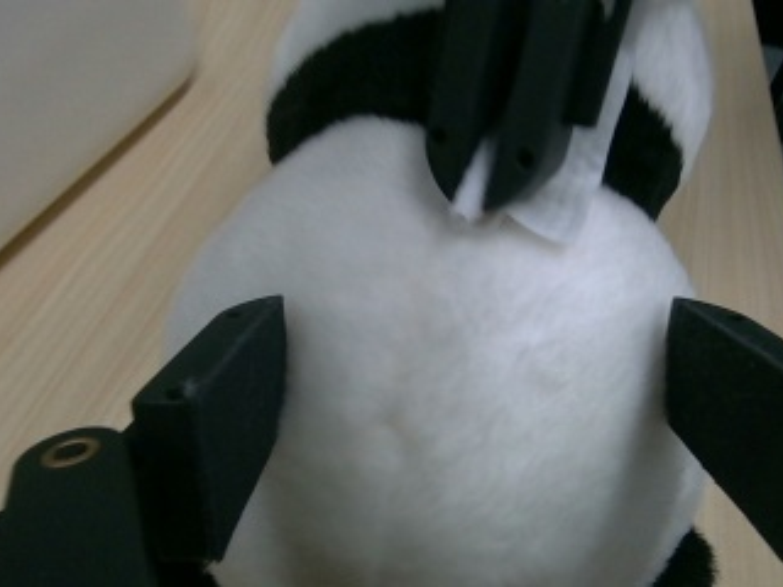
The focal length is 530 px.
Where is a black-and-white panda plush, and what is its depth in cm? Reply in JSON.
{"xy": [483, 465], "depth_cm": 9.5}
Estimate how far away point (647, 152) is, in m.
0.122
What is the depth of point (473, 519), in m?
0.094
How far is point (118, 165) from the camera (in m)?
0.254
